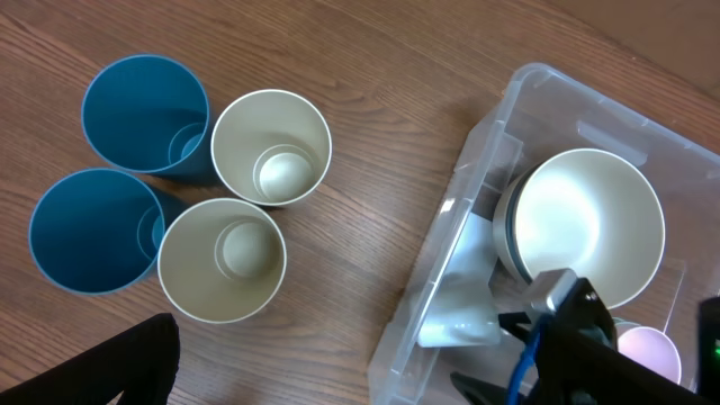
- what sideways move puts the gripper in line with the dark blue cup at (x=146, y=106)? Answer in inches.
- My estimate is 7.7 inches to the left.
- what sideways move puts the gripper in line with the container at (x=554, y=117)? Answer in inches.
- My estimate is 8.4 inches to the right.
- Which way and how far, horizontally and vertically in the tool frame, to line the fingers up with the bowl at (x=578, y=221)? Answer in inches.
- It's 10.6 inches to the right and 5.7 inches down.
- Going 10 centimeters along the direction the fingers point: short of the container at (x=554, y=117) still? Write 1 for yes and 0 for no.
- 1
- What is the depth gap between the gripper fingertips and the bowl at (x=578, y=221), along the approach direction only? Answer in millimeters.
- That'd be 325 millimeters.
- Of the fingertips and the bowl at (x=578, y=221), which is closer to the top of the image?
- The bowl at (x=578, y=221) is closer to the top edge than the fingertips.
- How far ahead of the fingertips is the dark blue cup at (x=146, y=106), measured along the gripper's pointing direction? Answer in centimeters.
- Still 26.5 centimeters.
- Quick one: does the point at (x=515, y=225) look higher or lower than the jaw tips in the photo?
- In the photo, the point at (x=515, y=225) appears higher than the jaw tips.
